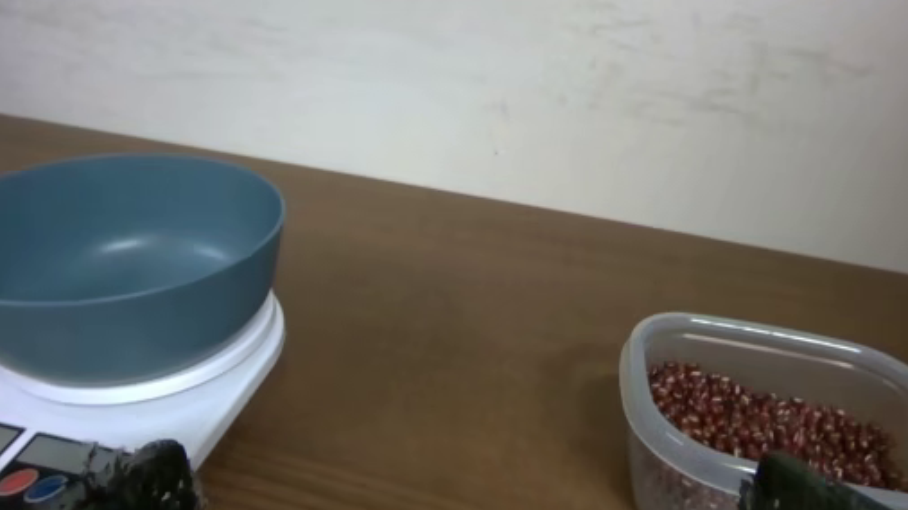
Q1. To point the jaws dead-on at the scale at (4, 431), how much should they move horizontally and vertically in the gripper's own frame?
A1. 22.3 centimetres left, then 11.4 centimetres down

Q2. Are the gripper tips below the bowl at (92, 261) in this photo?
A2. yes

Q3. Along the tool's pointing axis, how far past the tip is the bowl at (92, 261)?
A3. 25.1 centimetres

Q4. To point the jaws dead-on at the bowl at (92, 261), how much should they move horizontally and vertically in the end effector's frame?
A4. 23.8 centimetres left, then 7.6 centimetres down

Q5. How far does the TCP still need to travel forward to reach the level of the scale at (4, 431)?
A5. 14.0 centimetres

